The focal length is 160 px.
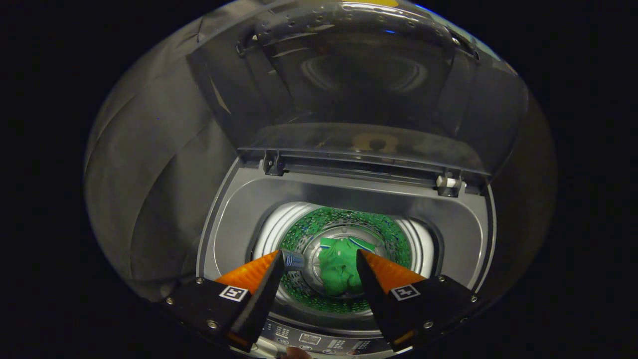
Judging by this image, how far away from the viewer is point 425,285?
0.06m

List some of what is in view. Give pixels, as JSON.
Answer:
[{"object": "green garment", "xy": [340, 271]}, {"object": "drum", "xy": [344, 224]}]

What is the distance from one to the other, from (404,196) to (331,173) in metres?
0.10

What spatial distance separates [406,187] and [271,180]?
0.18 metres

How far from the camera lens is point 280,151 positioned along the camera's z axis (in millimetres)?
203

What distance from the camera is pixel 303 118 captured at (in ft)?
0.51

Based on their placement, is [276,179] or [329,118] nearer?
[329,118]

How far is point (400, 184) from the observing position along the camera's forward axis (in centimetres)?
18.0

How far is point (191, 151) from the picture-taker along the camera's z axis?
1.403 ft

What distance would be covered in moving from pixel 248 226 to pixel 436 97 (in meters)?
0.29

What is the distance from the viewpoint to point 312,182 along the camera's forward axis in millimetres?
204

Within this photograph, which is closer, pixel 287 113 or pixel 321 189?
pixel 287 113

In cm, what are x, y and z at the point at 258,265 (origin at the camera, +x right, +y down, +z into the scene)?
(-5.3, 7.4, 11.2)

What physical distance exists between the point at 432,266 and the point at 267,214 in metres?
0.28

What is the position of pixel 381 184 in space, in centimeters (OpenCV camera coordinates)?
(6.9, -0.2, 18.6)

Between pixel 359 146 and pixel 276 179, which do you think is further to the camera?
pixel 276 179

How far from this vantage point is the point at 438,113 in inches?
4.15

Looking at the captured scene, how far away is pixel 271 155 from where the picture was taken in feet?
0.70
